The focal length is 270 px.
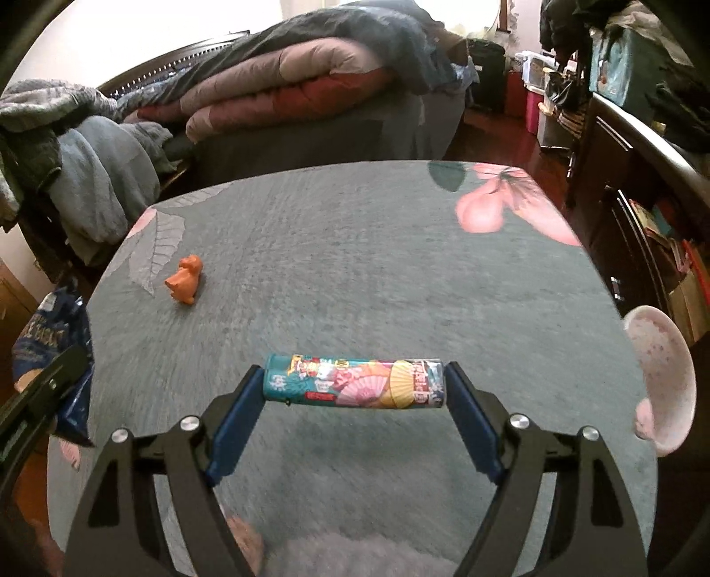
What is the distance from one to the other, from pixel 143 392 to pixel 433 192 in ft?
1.043

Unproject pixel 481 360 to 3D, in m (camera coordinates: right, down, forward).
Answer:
(0.075, 0.040, 0.149)

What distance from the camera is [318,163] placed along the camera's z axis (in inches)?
19.80

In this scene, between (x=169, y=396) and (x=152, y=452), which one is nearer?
(x=152, y=452)

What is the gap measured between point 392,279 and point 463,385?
0.111 metres

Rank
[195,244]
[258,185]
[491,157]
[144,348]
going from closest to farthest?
1. [144,348]
2. [195,244]
3. [258,185]
4. [491,157]

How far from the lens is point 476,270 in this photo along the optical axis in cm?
19.0

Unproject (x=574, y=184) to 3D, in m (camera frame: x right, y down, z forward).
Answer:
(1.054, -0.529, 0.916)

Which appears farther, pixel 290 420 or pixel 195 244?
pixel 195 244

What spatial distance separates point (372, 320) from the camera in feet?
0.571

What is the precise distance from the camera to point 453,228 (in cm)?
22.0

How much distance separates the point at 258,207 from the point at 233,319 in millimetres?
142

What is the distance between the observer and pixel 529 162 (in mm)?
1316

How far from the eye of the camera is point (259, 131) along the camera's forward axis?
1.619 ft

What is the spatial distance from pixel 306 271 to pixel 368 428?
12.3 centimetres

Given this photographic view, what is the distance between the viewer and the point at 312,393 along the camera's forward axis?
10.5 centimetres

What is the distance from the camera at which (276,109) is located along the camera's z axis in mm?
433
